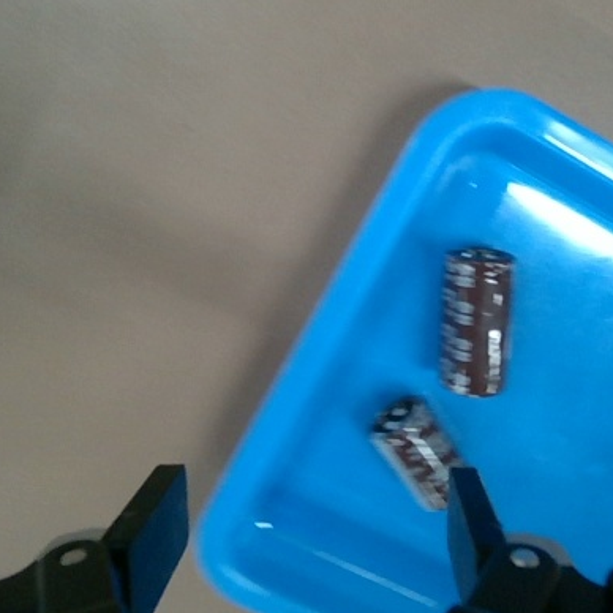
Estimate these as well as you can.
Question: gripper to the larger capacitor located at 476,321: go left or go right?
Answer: right

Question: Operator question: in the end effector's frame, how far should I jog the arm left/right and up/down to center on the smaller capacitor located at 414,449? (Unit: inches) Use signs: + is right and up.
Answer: [1.4, -0.8]

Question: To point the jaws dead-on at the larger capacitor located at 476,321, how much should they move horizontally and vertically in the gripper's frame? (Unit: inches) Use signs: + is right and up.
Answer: [2.4, 1.4]

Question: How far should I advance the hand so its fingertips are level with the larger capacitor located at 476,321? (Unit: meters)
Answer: 0.101

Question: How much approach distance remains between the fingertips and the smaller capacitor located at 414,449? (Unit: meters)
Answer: 0.104

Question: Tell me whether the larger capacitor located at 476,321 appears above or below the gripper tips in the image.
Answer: above

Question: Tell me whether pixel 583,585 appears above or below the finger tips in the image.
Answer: below

